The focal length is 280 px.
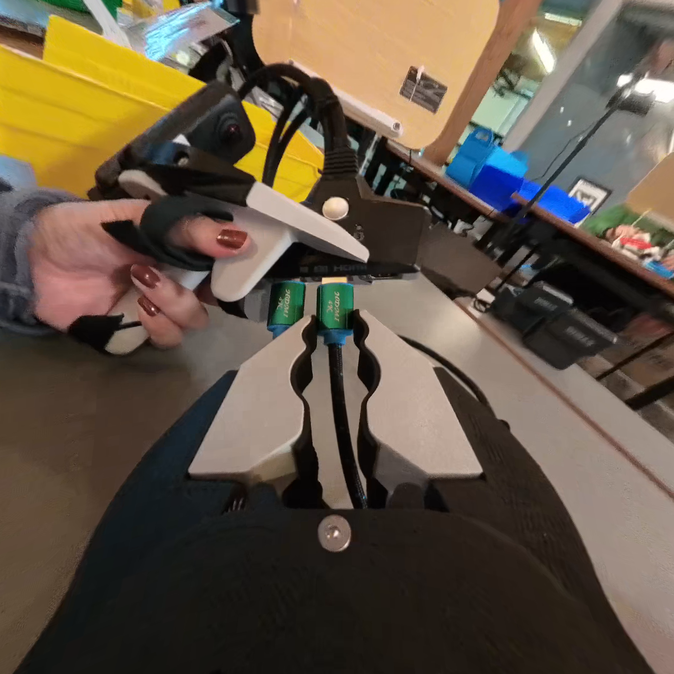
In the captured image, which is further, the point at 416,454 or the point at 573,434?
the point at 573,434

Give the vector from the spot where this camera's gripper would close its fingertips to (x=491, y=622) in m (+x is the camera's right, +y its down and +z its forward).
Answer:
(0.023, 0.054, -0.113)

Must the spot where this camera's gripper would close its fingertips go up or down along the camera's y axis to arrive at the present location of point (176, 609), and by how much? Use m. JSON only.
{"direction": "down", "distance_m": 0.054}

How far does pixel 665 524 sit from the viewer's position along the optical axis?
0.945 ft

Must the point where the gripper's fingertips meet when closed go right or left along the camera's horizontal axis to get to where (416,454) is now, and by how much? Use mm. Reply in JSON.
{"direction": "right", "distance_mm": 19}

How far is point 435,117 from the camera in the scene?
48.4cm

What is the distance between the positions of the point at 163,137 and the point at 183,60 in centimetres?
86.9

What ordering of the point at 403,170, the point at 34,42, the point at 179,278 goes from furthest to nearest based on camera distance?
the point at 403,170 → the point at 34,42 → the point at 179,278

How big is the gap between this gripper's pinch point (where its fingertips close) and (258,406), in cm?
8.3

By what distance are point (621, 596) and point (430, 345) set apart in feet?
0.809

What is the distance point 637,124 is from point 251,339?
4.163m

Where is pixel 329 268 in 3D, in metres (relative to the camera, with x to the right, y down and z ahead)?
(-0.004, -0.036, 0.147)

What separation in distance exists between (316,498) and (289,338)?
0.112 meters

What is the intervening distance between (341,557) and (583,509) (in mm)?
327

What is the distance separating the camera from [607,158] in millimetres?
2757

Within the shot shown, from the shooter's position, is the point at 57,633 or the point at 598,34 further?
the point at 598,34

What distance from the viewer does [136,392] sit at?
0.557 ft

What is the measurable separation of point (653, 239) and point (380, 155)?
1566 mm

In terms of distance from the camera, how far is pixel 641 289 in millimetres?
1239

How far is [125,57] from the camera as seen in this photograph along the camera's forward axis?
0.338 metres

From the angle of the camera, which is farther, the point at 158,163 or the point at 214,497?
the point at 158,163

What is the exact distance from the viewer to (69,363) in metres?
0.166

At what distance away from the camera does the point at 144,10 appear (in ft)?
2.961

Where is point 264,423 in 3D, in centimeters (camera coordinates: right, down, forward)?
(-1.9, 2.3, 7.6)

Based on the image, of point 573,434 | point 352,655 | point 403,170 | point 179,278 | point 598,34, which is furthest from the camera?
point 598,34

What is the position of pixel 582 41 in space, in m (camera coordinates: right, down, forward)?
(2.365, -2.845, 2.727)

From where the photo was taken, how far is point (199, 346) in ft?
0.693
